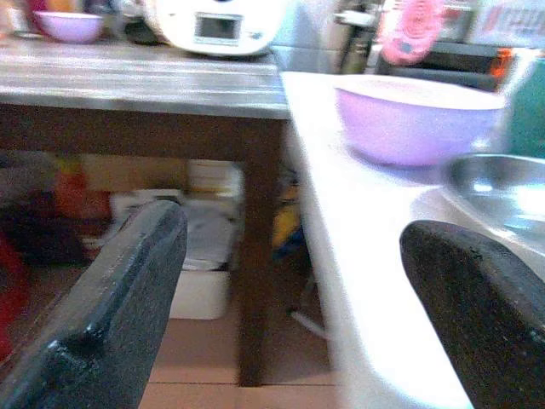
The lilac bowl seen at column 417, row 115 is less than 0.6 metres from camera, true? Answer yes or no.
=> yes
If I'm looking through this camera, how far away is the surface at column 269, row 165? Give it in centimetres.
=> 53.4 centimetres
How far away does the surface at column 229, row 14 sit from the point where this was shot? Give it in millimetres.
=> 792 millimetres
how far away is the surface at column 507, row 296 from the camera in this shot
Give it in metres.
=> 0.064 metres
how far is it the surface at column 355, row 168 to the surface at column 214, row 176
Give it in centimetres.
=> 82.6 centimetres
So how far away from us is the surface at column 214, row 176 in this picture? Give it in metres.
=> 1.086 metres
